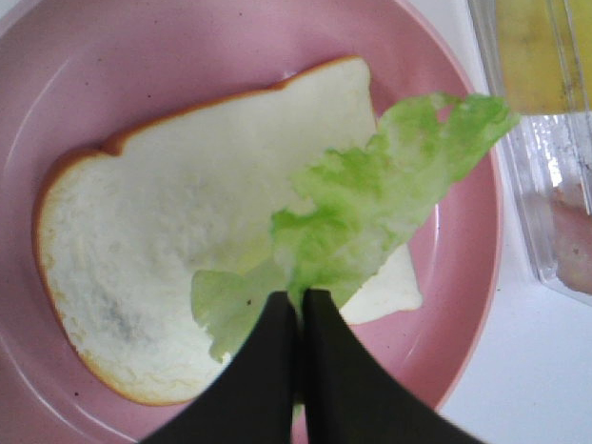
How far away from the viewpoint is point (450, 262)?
0.214 meters

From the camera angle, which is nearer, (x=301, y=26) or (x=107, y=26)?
(x=107, y=26)

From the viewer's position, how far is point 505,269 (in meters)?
0.248

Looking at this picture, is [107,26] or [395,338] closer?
[107,26]

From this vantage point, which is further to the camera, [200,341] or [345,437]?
[200,341]

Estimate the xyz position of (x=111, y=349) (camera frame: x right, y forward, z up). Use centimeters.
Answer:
(-6.0, 15.6, -4.1)

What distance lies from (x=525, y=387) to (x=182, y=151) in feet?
0.748

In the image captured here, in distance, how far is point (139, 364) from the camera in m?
0.161

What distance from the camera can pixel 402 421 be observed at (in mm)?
67

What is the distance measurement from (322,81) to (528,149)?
11.5 centimetres

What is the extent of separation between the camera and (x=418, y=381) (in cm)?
20.9

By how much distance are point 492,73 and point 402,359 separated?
141mm

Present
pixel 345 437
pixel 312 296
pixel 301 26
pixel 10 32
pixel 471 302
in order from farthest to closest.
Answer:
pixel 471 302
pixel 301 26
pixel 10 32
pixel 312 296
pixel 345 437

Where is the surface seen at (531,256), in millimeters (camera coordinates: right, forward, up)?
(124, 251, -18)

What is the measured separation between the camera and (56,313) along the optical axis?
149mm

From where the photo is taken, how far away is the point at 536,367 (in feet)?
0.872

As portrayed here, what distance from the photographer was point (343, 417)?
0.068 metres

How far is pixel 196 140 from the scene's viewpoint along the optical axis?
156mm

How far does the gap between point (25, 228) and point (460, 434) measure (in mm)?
148

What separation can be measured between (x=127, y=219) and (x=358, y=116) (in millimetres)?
92

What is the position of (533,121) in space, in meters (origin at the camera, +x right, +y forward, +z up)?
(0.108, 0.215, 0.046)

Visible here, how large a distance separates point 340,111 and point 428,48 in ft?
0.142

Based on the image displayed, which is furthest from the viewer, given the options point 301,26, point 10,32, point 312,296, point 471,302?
point 471,302
